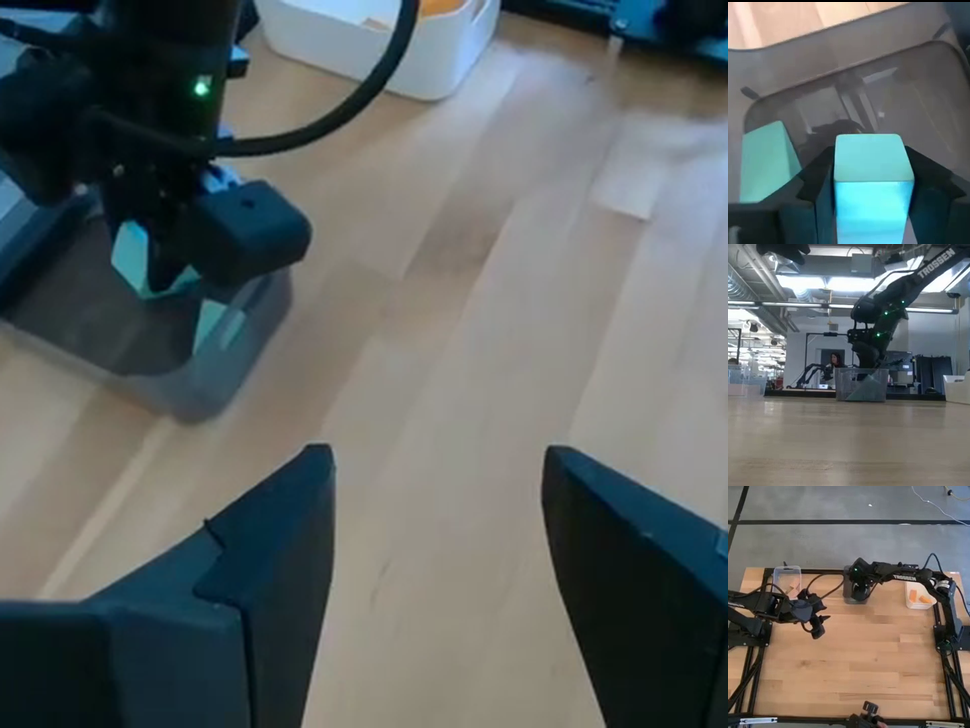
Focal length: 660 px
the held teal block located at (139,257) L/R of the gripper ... Left.
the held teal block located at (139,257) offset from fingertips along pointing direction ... 304 millimetres.
